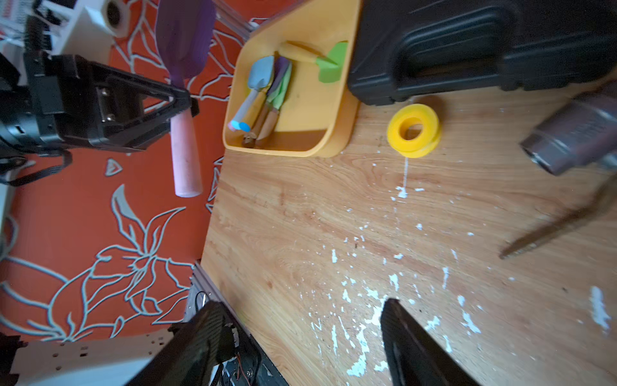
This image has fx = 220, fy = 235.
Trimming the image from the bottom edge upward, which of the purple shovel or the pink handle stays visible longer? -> the purple shovel
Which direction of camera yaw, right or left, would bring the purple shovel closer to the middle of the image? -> left
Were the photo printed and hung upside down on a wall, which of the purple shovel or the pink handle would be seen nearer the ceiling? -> the pink handle
